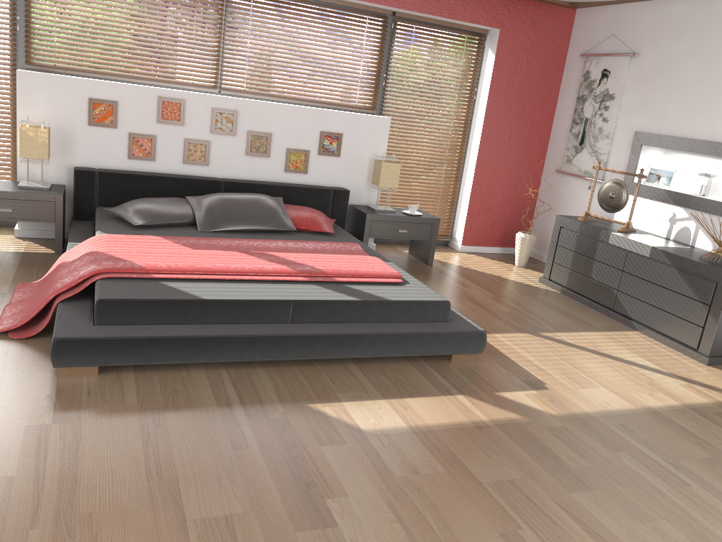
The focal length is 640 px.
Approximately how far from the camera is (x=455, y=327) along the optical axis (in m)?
3.52

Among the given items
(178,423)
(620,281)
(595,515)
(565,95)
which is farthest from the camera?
(565,95)

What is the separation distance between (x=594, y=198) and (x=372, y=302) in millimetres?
3258

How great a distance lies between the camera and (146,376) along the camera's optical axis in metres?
2.87

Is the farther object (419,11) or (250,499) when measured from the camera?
(419,11)

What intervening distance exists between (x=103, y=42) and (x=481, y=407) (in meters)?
3.92

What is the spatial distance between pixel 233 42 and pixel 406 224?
6.81ft

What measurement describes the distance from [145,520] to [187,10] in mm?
4247

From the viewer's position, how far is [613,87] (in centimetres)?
558

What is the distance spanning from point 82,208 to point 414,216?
262 cm

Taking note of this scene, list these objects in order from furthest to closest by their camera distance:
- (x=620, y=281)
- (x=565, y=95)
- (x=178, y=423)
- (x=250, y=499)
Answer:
(x=565, y=95), (x=620, y=281), (x=178, y=423), (x=250, y=499)

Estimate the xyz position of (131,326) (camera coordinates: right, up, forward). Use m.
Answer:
(-1.05, -0.26, 2.92)

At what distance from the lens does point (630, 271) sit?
4.66 m

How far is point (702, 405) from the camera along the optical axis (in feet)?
11.2

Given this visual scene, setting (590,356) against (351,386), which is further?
(590,356)

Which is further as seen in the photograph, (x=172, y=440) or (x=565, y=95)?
(x=565, y=95)

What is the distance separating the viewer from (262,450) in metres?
2.42

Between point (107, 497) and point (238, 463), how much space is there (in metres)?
0.46

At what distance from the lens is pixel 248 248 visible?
13.1 feet

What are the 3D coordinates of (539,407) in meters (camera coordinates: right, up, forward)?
(0.87, -0.67, 3.12)

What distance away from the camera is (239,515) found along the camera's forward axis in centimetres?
204

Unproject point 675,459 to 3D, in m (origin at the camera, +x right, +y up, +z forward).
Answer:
(1.38, -0.83, 2.79)

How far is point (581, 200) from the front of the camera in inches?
234
